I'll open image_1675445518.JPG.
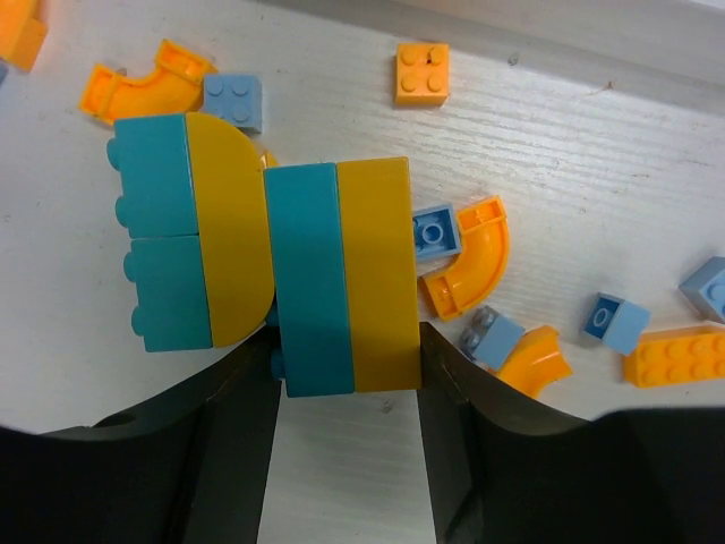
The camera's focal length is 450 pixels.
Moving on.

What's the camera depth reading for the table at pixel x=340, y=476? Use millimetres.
162 millimeters
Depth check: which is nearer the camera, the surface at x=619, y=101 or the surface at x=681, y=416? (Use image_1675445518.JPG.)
the surface at x=681, y=416
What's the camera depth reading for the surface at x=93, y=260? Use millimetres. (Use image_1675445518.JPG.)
153 millimeters
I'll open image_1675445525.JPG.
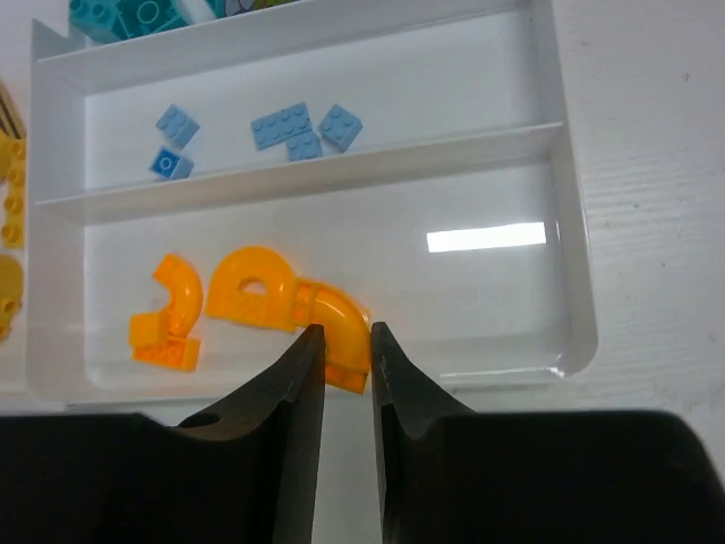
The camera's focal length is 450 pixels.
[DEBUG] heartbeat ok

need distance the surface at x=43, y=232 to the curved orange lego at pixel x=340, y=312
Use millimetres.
182 millimeters
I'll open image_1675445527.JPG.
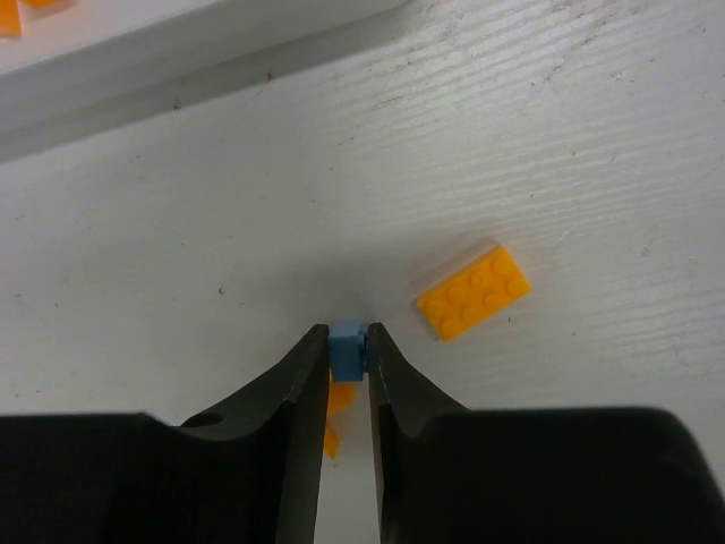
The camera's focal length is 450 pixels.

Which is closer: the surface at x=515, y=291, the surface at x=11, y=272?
the surface at x=515, y=291
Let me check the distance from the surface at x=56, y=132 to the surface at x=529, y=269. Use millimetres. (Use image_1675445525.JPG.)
262 millimeters
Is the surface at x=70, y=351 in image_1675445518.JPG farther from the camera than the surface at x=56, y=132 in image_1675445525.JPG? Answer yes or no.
no
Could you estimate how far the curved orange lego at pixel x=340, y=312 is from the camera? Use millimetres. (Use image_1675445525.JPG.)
153 millimeters
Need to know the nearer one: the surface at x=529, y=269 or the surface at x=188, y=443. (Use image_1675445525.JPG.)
the surface at x=188, y=443
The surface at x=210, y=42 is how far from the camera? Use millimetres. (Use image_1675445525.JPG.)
234 millimeters
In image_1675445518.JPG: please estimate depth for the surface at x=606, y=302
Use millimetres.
150 millimeters
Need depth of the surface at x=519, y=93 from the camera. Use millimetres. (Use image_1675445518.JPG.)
145 millimeters
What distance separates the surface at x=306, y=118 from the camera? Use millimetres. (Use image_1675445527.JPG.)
142 millimeters
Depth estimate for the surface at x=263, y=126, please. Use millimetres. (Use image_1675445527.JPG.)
144 millimeters
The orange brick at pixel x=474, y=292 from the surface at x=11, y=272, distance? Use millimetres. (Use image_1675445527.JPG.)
170 millimeters
